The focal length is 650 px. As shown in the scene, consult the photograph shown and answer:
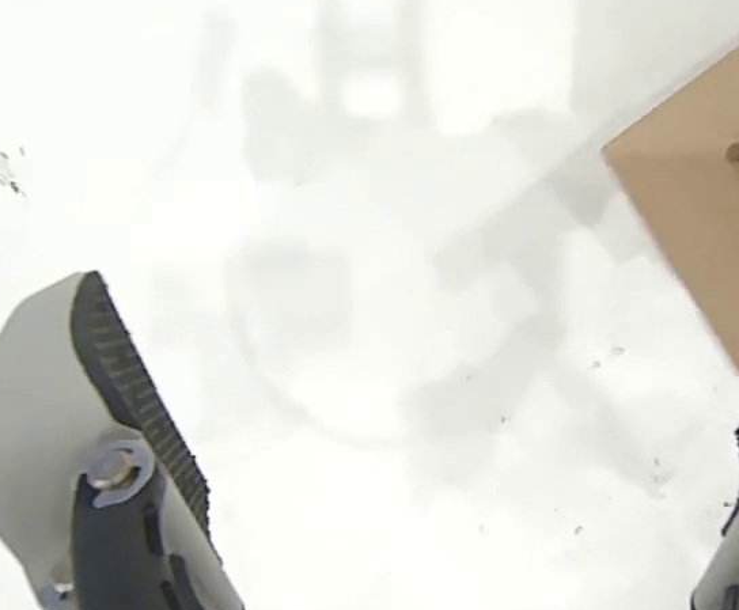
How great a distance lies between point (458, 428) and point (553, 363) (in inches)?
1.80

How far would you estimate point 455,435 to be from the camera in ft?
0.839

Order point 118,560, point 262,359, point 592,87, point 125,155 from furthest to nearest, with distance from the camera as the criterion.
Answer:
point 262,359 > point 125,155 > point 592,87 > point 118,560

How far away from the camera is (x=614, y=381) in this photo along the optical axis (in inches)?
9.52

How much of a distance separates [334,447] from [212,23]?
6.23 inches

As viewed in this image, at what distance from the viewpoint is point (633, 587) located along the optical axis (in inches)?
10.87

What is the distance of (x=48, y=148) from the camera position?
0.229 meters

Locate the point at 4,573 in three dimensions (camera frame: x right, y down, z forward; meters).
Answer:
(-0.160, 0.118, 0.299)

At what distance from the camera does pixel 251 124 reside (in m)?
0.220

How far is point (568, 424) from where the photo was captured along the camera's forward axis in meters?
0.250

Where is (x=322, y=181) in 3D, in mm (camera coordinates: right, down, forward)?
(-16, -42, 225)

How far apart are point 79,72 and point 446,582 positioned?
0.242 meters

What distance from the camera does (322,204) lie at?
22.8 centimetres

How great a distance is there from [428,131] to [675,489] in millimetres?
177

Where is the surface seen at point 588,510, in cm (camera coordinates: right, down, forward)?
(9.2, 8.6, 26.3)

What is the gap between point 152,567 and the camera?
3.08 inches

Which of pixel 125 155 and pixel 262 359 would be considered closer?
pixel 125 155

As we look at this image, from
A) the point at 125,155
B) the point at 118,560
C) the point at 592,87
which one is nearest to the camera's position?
the point at 118,560

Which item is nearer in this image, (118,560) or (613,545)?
(118,560)

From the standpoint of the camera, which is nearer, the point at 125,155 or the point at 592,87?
the point at 592,87

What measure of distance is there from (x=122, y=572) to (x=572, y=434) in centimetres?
20.6

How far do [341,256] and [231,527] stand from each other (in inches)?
5.08

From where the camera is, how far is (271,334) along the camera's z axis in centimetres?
24.7
